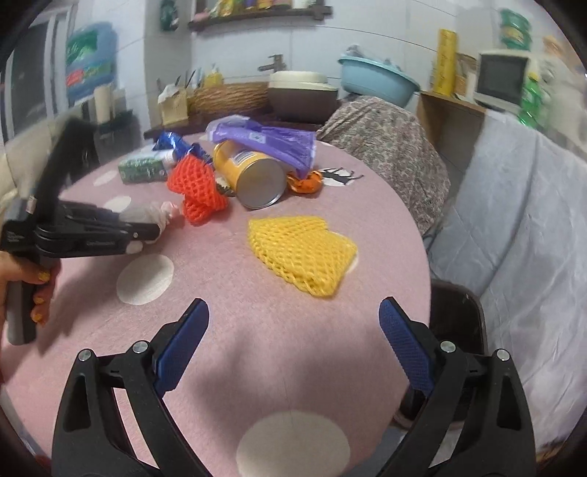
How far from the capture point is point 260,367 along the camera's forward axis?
0.459 feet

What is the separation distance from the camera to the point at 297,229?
0.222m

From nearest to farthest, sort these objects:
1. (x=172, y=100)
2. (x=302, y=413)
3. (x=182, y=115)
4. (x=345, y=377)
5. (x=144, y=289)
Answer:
(x=302, y=413)
(x=345, y=377)
(x=144, y=289)
(x=172, y=100)
(x=182, y=115)

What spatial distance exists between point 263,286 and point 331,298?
0.061 m

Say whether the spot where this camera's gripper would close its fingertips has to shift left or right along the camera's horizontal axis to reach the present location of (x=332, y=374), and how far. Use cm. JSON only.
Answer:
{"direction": "right", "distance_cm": 2.6}

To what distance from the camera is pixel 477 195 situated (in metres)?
0.442

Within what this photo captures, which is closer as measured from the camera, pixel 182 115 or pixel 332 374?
pixel 332 374

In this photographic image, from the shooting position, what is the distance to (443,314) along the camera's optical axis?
0.420 meters

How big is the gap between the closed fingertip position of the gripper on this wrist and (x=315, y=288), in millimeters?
60

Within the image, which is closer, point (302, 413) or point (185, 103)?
point (302, 413)

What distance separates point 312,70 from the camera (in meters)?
0.924

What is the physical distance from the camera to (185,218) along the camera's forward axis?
26.9cm

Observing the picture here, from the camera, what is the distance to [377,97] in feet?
2.070

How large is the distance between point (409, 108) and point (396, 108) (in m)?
0.503

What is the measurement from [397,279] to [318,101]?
655mm

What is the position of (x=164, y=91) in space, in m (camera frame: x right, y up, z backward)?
(-0.595, 0.668, -0.743)

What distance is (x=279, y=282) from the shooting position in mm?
200

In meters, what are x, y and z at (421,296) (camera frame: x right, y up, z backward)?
(0.123, -0.057, -0.188)

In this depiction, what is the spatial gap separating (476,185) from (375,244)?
1.541 feet

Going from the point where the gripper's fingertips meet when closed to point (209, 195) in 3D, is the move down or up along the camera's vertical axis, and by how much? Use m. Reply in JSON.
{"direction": "up", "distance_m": 0.082}

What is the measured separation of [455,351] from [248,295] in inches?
6.34

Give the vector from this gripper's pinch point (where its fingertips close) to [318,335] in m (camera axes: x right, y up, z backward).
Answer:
(0.017, -0.039, -0.032)

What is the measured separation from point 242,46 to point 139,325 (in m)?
1.311

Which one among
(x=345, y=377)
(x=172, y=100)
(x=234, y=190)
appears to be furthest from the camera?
(x=172, y=100)

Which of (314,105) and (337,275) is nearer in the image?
(337,275)

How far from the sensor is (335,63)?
0.877 metres

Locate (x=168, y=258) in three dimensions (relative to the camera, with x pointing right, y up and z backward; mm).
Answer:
(-134, -23, -213)
